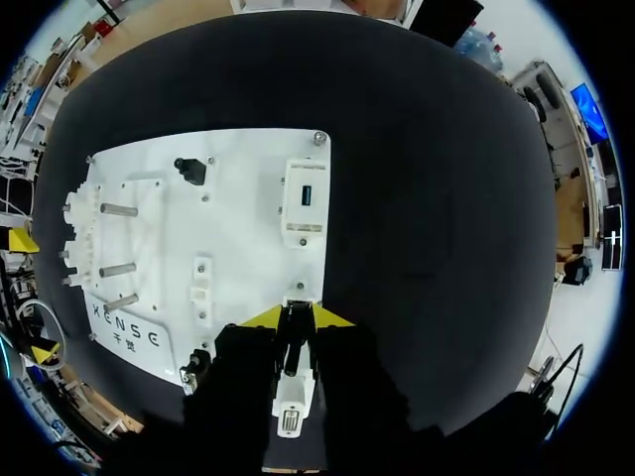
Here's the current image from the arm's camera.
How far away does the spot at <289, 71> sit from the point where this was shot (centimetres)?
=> 15.6 cm.
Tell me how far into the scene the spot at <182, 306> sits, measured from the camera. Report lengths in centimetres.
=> 14.5 cm.
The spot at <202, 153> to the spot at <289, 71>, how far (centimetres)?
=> 11.1 cm.
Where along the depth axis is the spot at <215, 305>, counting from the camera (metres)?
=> 0.145 m.
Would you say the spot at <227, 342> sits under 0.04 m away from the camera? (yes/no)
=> No.
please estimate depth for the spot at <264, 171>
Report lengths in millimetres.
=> 147 mm.
